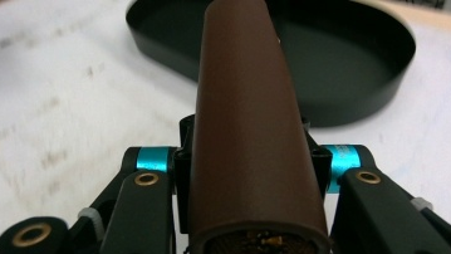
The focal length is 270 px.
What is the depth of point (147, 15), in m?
0.34
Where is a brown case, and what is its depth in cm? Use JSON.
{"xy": [259, 245], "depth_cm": 6.3}
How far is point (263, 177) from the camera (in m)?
0.07
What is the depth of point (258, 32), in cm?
11.7
